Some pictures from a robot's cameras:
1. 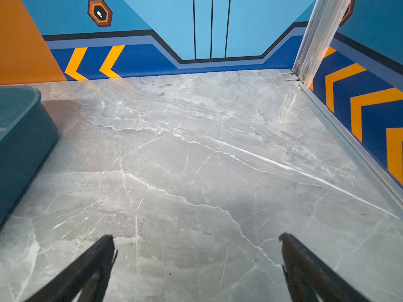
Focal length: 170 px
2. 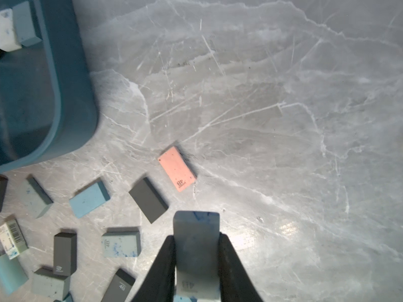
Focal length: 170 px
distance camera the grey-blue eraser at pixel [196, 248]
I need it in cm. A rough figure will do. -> 9cm or so.
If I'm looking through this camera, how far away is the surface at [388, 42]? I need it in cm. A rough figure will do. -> Approximately 18cm.
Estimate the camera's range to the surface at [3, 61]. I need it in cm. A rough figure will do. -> Somewhere near 22cm.
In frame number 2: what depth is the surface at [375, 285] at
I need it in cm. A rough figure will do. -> The camera is 18cm from the surface at [375, 285].
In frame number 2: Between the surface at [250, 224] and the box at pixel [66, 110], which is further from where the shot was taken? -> The surface at [250, 224].
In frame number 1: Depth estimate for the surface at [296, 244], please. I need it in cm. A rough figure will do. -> The surface at [296, 244] sits about 8cm away.
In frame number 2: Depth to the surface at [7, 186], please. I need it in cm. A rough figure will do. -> The surface at [7, 186] sits about 22cm away.
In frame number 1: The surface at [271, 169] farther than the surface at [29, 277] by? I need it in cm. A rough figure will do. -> Looks like 7cm.
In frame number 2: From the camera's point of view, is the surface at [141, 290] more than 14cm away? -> No
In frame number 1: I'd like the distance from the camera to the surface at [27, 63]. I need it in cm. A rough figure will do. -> I'd estimate 38cm.
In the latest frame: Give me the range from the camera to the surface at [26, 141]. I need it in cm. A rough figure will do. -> Around 22cm.
